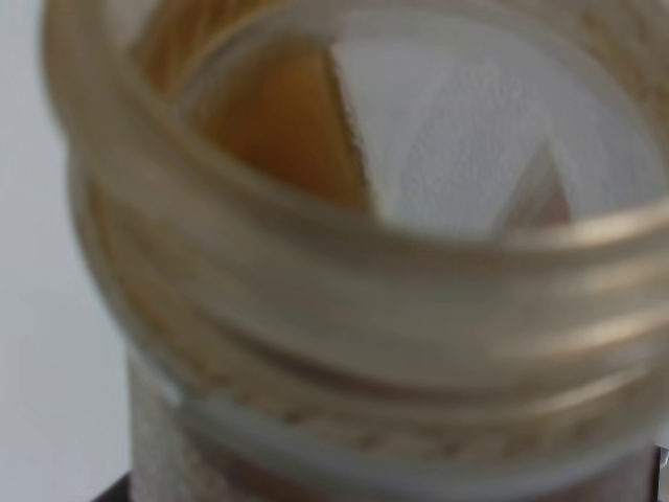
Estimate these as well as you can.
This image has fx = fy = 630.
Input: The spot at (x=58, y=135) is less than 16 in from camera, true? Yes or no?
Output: Yes.
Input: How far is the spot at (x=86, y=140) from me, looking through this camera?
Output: 9.2 in.
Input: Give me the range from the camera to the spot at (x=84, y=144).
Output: 9.2 in.
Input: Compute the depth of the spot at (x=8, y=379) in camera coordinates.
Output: 8.8 in.
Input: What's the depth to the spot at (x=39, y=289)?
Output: 8.9 in.
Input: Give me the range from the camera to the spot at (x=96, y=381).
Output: 10.4 in.
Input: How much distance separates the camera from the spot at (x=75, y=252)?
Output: 9.4 in.
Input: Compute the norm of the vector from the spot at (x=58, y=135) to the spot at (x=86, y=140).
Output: 0.6 in.
